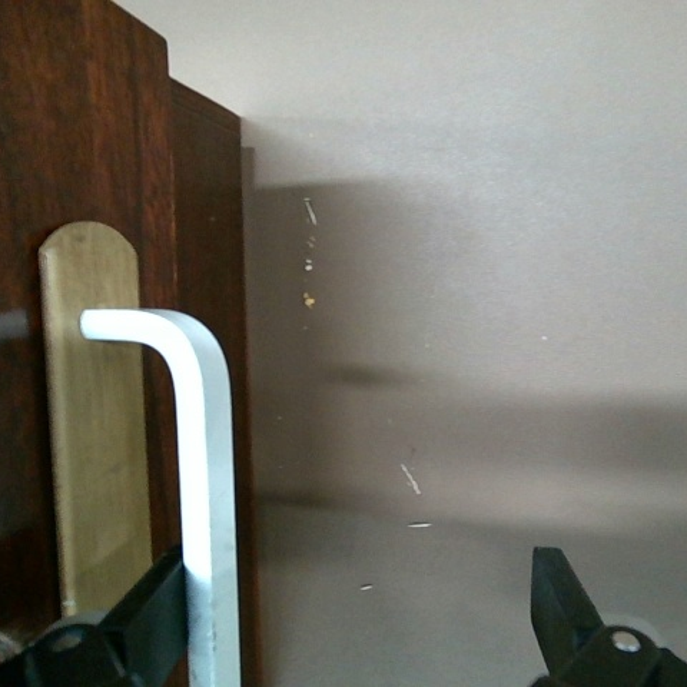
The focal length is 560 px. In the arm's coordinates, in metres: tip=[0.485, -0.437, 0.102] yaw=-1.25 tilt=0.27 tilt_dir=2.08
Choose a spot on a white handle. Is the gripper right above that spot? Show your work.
White handle: at (186, 344)
Going straight down, the gripper lands at: (443, 446)
Offset right in the picture ≈ -0.032 m
Offset up in the picture ≈ 0.069 m
Picture right, in the arm's axes = (cos(yaw), sin(yaw)) = (cos(-1.25), sin(-1.25)) = (0.315, -0.949)
Picture up, in the arm's axes = (-sin(yaw), cos(yaw)) = (0.949, 0.315)
Move = offset right × picture right + offset up × picture up = -0.032 × (0.315, -0.949) + 0.069 × (0.949, 0.315) = (0.055, 0.052) m
Goal = tip + move = (0.485, -0.437) + (0.055, 0.052) = (0.540, -0.385) m
Length of the move = √(0.055² + 0.052²) = 0.076 m
Lined up (within 0.02 m)? 0.076 ≥ 0.02, so no
